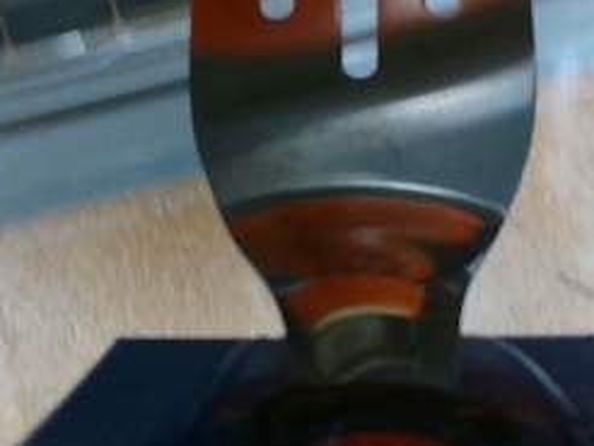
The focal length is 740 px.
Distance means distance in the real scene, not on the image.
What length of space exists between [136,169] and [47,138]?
22 millimetres

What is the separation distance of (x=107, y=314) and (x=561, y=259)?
0.538 ft

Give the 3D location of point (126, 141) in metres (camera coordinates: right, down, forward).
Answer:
(-0.042, -0.020, 0.185)

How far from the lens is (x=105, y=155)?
0.607ft

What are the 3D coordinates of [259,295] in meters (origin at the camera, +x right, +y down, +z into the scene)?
(-0.013, 0.026, 0.261)

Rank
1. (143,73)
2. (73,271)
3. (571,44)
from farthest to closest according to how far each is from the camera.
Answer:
(73,271), (571,44), (143,73)

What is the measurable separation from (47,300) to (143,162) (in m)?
0.09

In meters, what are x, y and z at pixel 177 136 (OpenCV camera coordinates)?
(-0.030, -0.022, 0.186)

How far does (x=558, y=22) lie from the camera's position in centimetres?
19.2

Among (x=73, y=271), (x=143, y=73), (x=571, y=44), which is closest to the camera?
(x=143, y=73)

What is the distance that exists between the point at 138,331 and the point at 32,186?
8.7 centimetres

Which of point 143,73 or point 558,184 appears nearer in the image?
point 143,73

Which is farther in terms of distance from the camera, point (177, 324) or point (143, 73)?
point (177, 324)

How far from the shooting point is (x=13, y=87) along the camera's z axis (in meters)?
0.16

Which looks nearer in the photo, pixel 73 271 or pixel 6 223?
pixel 6 223

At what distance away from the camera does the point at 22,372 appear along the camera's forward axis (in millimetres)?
253

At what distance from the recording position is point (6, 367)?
25.3cm

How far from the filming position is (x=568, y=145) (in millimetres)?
269

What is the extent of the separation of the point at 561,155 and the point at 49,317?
7.46 inches

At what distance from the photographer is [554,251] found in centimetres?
27.0

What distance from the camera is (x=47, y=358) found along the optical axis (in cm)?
25.4

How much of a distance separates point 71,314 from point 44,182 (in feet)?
0.27

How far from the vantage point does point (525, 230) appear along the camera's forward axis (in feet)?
0.88
